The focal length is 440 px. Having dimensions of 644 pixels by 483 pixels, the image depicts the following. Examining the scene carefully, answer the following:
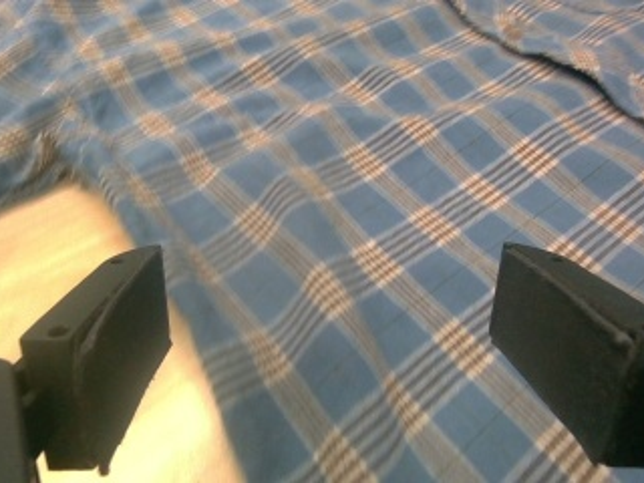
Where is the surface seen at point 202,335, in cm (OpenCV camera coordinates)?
(-4.5, 3.5, 16.1)

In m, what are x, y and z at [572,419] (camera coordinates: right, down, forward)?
(0.043, 0.031, 0.078)

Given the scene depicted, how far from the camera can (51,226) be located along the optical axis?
18.4cm

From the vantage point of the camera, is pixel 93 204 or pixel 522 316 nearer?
pixel 522 316

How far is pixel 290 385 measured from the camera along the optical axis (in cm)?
15.4

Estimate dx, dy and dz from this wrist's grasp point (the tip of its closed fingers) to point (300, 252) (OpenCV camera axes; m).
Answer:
(-0.010, -0.003, 0.072)

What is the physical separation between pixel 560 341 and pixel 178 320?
129 mm

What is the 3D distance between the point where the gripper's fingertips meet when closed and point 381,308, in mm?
67

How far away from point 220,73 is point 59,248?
13.5cm

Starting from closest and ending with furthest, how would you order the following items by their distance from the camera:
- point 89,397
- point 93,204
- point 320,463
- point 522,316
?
point 89,397 < point 522,316 < point 320,463 < point 93,204

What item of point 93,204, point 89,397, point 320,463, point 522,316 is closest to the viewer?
point 89,397

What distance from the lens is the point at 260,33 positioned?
0.886 feet

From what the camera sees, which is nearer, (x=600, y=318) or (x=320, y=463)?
(x=600, y=318)

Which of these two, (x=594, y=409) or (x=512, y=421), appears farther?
(x=512, y=421)

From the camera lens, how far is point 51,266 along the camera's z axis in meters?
0.17

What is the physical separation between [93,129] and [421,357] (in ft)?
0.64

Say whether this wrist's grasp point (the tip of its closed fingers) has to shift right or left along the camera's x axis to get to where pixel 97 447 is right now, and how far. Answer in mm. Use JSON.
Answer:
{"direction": "left", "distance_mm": 36}

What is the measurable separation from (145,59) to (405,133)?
16.1cm

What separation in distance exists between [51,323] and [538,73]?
0.28 metres

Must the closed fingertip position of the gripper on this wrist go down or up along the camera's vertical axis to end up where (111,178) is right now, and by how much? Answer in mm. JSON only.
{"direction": "up", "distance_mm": 38}

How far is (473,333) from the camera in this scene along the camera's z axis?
0.562 ft

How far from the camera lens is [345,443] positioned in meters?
0.14

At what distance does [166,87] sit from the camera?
242mm

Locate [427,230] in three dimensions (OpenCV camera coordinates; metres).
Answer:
(0.045, -0.005, 0.194)

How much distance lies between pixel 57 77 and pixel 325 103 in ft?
0.52

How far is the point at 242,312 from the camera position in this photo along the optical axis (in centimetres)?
16.8

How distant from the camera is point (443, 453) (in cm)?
14.6
